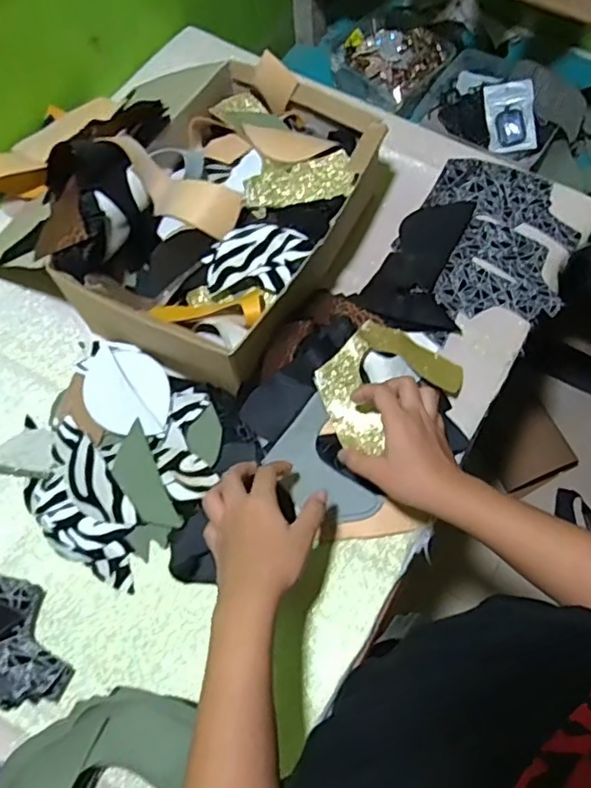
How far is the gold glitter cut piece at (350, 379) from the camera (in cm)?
59.4
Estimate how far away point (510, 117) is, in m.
0.85
